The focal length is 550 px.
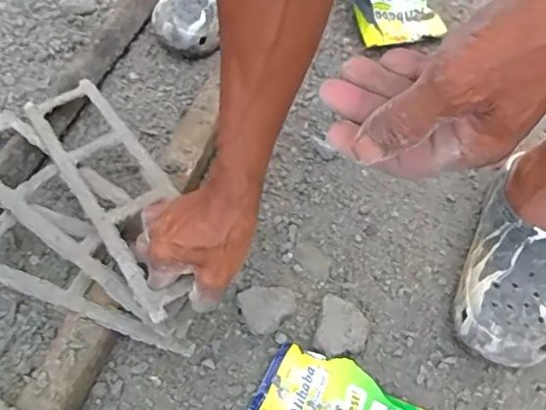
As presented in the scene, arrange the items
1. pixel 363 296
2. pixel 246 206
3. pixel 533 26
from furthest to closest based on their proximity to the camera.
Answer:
pixel 363 296, pixel 246 206, pixel 533 26

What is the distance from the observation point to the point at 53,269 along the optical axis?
614 millimetres

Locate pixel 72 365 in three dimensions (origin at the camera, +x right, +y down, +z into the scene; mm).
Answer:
(-186, 148, 511)

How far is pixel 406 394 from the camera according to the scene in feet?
1.801

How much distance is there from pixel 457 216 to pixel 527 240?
110 mm

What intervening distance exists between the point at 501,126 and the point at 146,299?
331 millimetres

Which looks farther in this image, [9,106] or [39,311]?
[9,106]

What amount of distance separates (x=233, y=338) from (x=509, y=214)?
316 millimetres

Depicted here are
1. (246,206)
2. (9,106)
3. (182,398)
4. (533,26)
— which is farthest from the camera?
(9,106)

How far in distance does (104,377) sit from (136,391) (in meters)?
0.036

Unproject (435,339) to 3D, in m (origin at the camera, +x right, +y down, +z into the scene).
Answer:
(0.170, 0.141, 0.576)

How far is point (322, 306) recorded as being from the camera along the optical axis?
579 mm

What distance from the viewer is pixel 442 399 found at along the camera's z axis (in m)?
0.546

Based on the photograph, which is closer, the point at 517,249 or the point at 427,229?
the point at 517,249

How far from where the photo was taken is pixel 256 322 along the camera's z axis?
56.3 centimetres

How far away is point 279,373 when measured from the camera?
546 mm

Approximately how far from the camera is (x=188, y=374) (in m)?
0.554

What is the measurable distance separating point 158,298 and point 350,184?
1.007ft

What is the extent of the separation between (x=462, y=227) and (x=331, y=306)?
0.645ft

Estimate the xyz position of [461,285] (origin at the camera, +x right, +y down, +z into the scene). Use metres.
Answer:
(0.199, 0.085, 0.581)

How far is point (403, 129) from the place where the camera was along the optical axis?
260mm

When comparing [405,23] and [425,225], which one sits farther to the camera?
[405,23]

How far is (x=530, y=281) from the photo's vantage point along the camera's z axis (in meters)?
0.564
